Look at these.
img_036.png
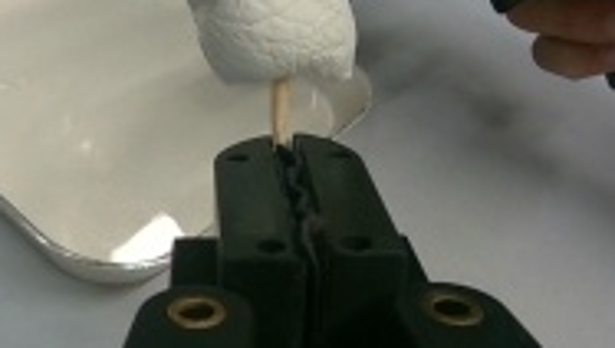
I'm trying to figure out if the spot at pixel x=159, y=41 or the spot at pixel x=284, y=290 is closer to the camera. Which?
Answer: the spot at pixel x=284, y=290
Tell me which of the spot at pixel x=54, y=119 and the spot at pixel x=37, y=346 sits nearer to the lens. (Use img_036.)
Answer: the spot at pixel x=37, y=346
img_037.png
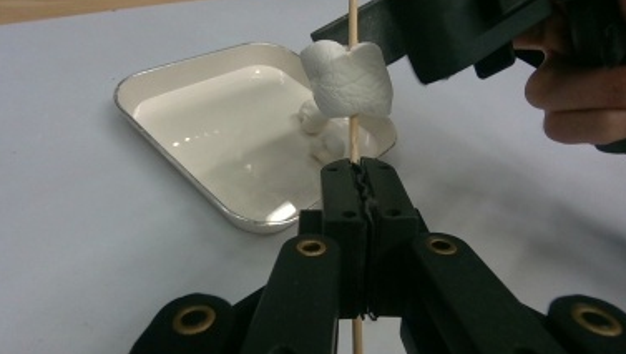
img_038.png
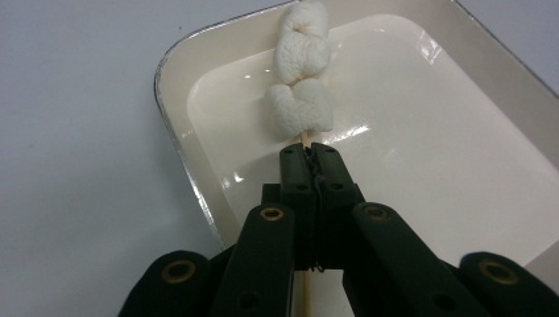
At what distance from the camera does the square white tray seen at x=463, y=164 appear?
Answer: about 12.4 centimeters
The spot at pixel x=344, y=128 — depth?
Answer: about 12.7 centimeters
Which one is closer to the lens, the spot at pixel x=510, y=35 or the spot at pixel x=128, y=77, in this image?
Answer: the spot at pixel x=128, y=77
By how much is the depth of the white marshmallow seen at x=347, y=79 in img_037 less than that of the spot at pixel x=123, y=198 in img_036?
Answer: 8.7 centimeters
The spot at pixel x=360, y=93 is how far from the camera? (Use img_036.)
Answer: about 27.7 centimeters
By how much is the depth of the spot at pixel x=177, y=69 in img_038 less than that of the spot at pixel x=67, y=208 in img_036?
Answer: 9.6 centimeters
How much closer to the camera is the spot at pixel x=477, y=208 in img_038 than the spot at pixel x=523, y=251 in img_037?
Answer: 12.1 centimeters
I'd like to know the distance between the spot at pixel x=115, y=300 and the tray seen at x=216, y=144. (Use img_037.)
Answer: about 11.1 centimeters
